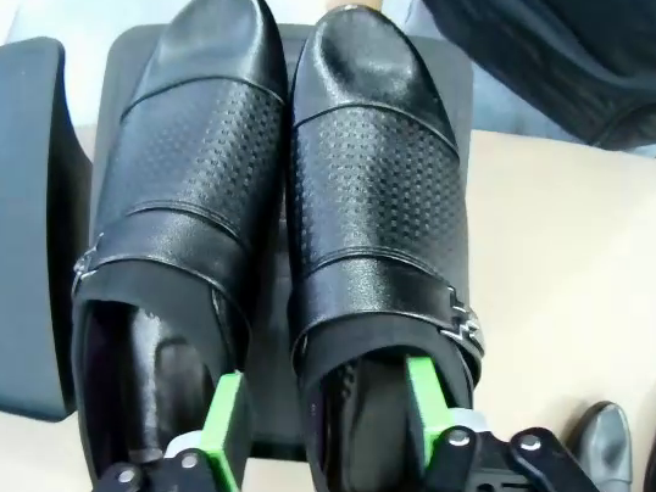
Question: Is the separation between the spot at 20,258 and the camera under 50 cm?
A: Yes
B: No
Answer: A: Yes

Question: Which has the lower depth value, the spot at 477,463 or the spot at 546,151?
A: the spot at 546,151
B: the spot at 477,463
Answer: B: the spot at 477,463

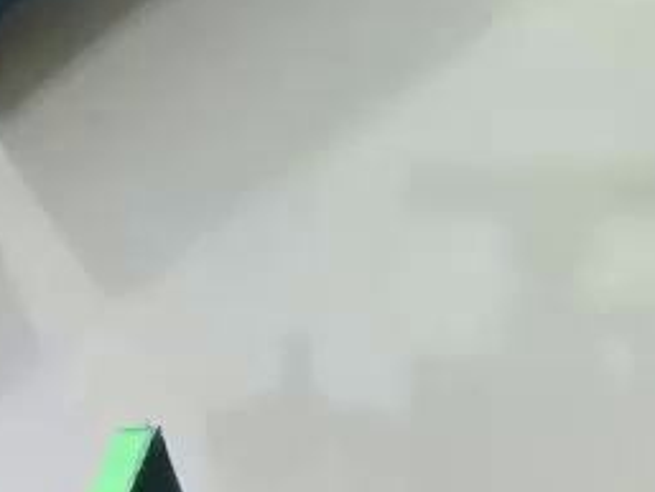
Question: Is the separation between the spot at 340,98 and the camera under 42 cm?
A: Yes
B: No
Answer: A: Yes

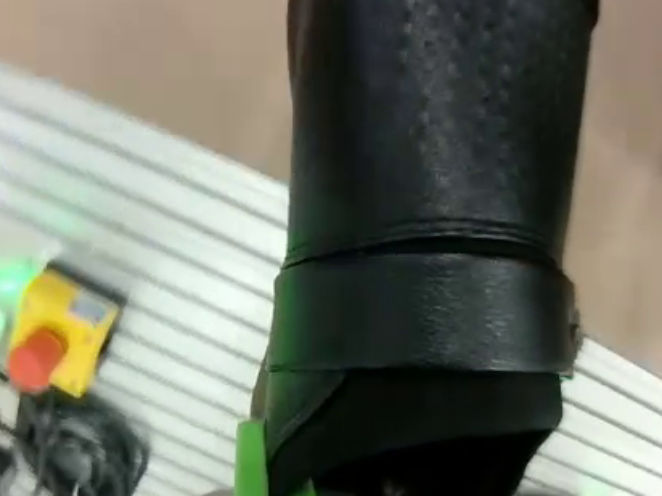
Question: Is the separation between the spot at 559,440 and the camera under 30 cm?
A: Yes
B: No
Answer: B: No

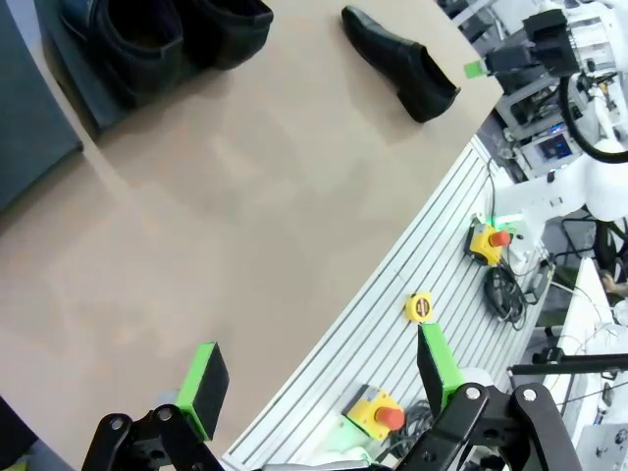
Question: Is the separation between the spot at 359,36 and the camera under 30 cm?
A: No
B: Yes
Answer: A: No

